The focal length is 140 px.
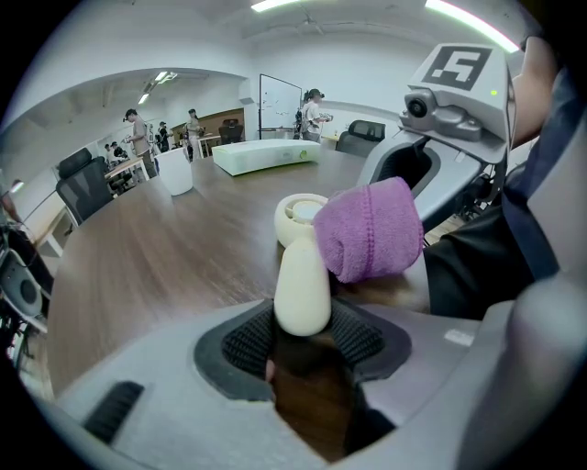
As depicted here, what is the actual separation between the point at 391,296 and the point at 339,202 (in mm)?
107

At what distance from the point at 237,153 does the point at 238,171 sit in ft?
0.145

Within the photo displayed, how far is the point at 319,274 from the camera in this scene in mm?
98

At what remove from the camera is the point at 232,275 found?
0.124 metres

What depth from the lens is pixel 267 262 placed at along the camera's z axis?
14.0 centimetres

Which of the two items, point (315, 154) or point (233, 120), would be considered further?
point (233, 120)

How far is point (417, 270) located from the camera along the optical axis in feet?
0.447

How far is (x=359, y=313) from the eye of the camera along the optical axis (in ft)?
0.219

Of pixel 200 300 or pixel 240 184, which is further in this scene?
pixel 240 184

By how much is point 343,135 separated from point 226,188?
135.5 centimetres

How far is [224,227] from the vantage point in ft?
0.580

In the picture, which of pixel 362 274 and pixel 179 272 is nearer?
pixel 362 274

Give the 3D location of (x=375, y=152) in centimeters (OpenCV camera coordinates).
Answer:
(7.8, -8.0, 11.8)

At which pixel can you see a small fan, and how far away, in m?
(303, 279), 0.094 m

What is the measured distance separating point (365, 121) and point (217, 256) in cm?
149.7

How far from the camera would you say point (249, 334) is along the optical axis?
0.061 metres

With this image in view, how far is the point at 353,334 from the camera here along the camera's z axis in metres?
0.064

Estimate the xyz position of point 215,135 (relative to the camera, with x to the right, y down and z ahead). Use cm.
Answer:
(-216.0, -252.1, 287.5)
